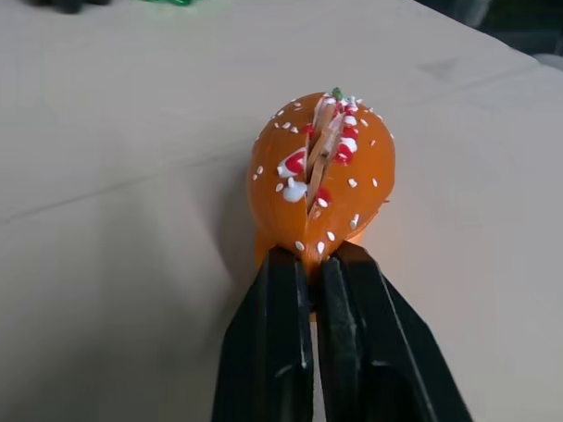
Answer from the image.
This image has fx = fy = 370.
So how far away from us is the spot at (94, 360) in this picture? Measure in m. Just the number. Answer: 0.096
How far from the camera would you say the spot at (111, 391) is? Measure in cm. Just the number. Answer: 9.0
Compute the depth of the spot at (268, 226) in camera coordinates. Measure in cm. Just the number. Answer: 9.3
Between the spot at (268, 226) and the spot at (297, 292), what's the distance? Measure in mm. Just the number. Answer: 26
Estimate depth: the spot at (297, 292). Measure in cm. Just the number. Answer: 7.1
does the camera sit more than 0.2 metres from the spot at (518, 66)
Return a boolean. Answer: true
